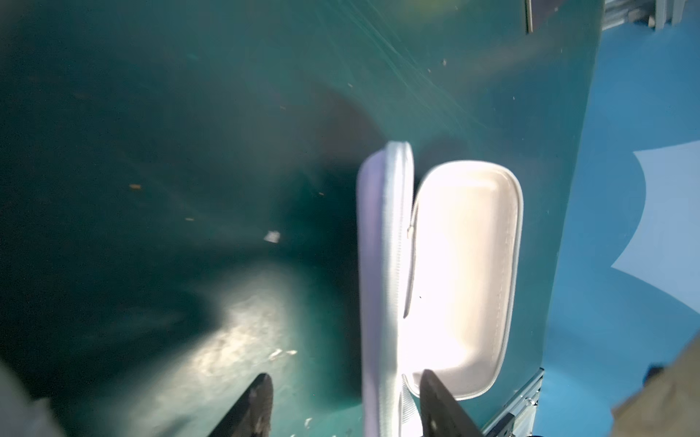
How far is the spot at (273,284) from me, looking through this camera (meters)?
It's 0.123 m away.
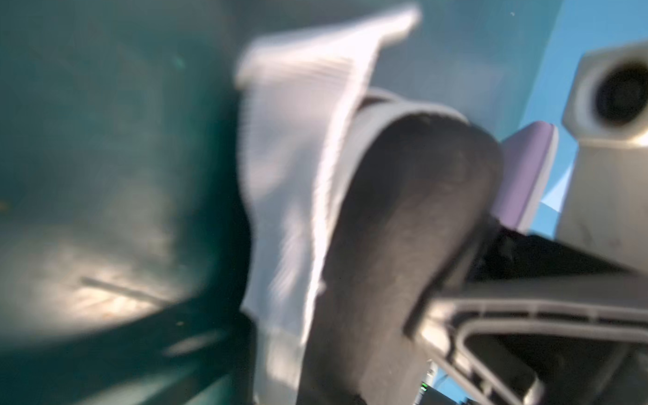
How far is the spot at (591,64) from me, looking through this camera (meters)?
It's 0.128 m away.
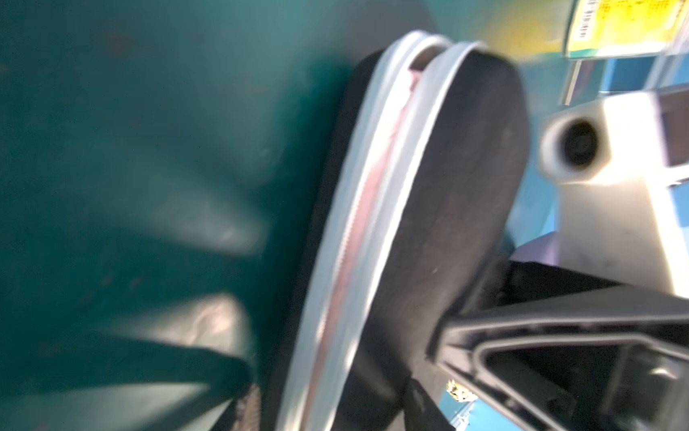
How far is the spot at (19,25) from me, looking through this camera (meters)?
It's 0.039 m away.
